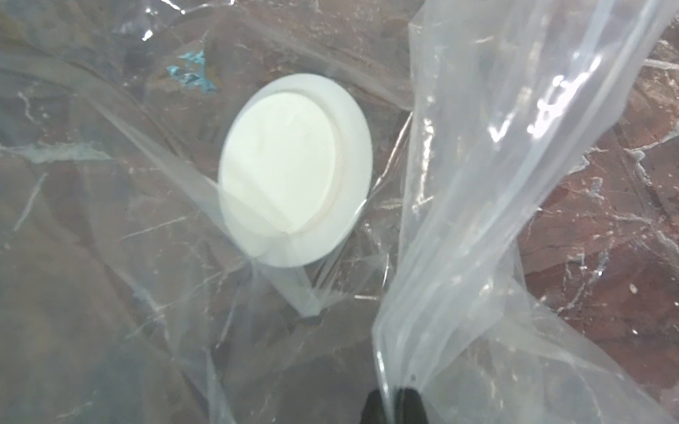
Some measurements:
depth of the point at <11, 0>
Estimated at 8 inches.
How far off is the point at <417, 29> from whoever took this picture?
Looks like 7 inches.
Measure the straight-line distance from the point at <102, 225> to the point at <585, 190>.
About 7 inches, straight-line.
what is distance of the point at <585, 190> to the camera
Its depth is about 7 inches.
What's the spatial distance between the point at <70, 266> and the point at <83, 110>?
Somewhere around 2 inches.
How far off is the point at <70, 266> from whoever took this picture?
7 inches.
